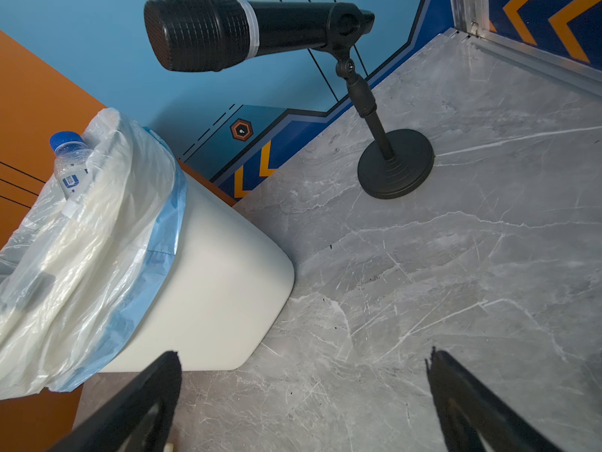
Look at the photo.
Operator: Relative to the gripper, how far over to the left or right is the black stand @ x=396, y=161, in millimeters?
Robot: Right by 142 mm.
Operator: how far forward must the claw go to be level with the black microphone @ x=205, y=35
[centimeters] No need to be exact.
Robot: 14 cm.
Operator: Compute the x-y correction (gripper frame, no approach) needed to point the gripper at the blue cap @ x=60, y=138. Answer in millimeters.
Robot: Left by 293 mm, then up by 31 mm.
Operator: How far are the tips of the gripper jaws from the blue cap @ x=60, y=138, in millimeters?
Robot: 392 mm.
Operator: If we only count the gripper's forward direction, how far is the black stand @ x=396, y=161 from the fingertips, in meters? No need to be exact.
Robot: 0.31 m.
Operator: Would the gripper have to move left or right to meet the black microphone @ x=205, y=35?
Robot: Left.
